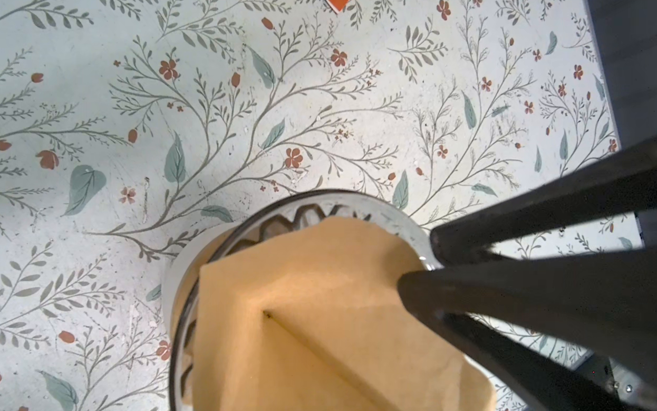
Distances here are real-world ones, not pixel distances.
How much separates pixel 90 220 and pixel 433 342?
0.211 meters

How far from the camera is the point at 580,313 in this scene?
0.236 ft

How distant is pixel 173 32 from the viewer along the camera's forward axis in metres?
0.250

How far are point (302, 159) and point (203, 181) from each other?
0.268ft

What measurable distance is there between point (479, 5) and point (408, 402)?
1.263 ft

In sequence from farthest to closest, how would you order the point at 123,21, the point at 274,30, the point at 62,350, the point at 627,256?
1. the point at 274,30
2. the point at 123,21
3. the point at 62,350
4. the point at 627,256

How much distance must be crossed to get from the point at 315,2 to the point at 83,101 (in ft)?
0.631

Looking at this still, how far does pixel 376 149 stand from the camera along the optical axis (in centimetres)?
32.6

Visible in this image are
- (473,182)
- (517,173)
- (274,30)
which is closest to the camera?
(274,30)

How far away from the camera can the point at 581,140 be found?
0.464 meters

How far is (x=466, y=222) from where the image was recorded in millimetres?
123

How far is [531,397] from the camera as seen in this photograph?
0.098 metres

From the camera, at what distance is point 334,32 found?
0.315 meters

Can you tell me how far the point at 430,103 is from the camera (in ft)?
1.178

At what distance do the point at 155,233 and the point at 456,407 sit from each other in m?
0.200

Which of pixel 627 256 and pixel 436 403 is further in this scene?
pixel 436 403

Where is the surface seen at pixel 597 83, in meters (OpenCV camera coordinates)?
(0.305, -0.128, 0.484)

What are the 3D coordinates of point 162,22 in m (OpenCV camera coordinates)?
(-0.116, -0.117, 0.247)

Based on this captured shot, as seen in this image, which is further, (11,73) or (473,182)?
(473,182)

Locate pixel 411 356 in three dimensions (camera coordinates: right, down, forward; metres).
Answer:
(0.030, 0.053, 0.133)

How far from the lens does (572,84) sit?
46.2cm

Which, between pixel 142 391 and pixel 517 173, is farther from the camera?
pixel 517 173

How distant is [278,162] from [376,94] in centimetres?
11.0
